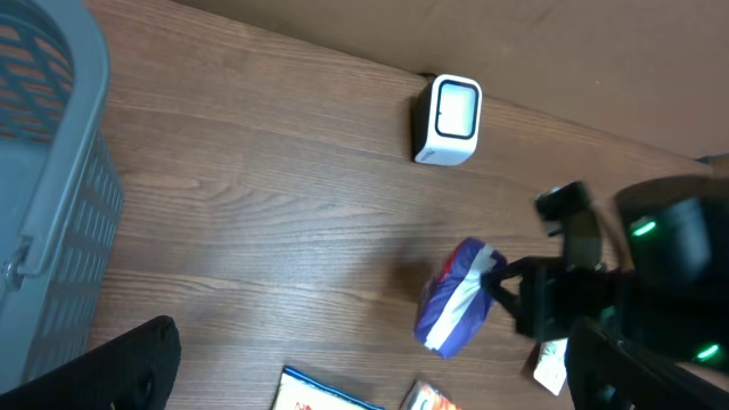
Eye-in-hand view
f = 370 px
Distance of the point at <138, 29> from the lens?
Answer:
Around 48.9 cm.
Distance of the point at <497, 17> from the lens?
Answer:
Around 51.9 cm.
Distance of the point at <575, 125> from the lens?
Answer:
Around 77.6 cm.
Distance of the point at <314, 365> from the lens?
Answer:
Around 48.6 cm.
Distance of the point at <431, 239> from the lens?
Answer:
Around 59.0 cm.
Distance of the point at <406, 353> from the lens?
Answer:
Around 53.6 cm.
